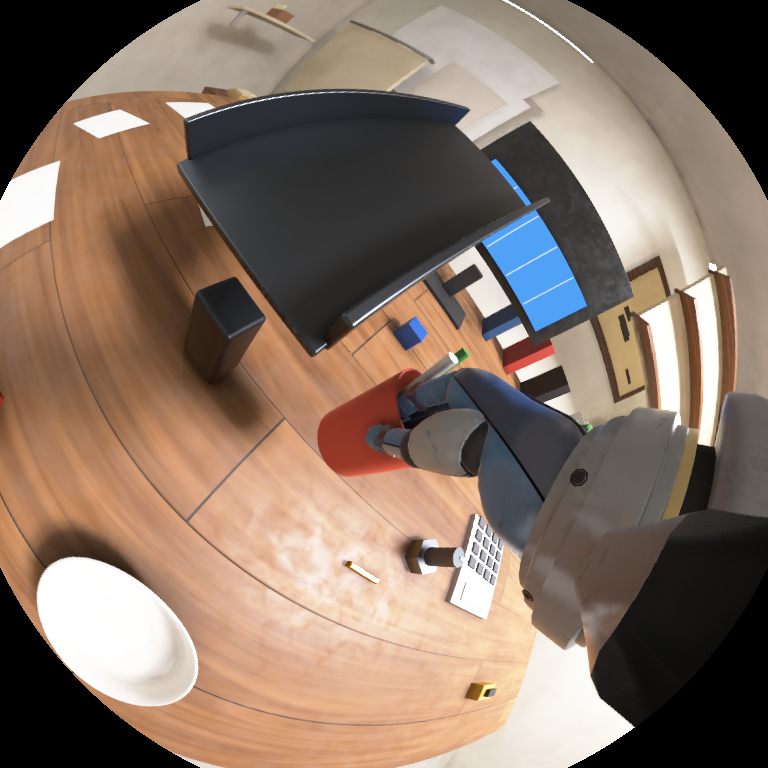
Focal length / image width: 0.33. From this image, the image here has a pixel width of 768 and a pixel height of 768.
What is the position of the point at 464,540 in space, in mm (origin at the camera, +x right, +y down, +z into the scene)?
(177, 344, 473)

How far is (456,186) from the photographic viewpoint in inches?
7.58

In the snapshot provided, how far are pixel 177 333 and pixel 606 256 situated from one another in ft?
3.738

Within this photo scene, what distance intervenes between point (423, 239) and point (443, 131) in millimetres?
224

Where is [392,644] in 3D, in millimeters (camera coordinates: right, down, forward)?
(13, 412, 256)

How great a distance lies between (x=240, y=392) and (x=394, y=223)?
0.253 metres

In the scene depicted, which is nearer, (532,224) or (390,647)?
(390,647)

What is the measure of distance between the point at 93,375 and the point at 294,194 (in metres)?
0.275

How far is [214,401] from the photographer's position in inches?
9.89

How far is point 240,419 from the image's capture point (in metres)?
0.268

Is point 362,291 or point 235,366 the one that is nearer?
point 362,291

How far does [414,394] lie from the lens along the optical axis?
0.148m

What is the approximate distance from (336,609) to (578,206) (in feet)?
3.841

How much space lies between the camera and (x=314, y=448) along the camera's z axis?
1.072 feet

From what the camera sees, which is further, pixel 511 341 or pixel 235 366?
pixel 511 341

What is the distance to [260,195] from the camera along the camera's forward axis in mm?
115

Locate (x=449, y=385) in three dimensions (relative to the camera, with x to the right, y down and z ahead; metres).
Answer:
(0.029, 0.001, 0.113)

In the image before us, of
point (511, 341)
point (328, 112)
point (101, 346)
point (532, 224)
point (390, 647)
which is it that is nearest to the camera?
point (328, 112)

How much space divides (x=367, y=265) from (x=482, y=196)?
0.187 metres

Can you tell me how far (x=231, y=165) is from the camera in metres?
0.105

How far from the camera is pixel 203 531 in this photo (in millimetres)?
186

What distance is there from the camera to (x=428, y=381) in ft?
0.470

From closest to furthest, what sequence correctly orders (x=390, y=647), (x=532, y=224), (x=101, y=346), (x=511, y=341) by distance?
(x=101, y=346)
(x=390, y=647)
(x=532, y=224)
(x=511, y=341)
